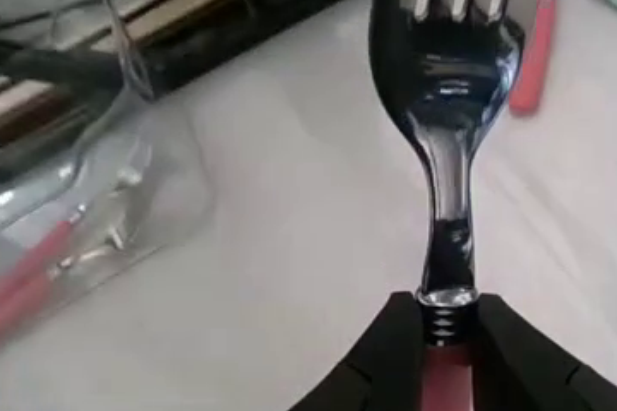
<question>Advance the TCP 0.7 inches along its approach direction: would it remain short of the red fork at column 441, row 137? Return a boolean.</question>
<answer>false</answer>
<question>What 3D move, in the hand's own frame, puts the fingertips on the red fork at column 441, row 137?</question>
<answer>0.1 inches left, 1.3 inches up, 0.3 inches forward</answer>
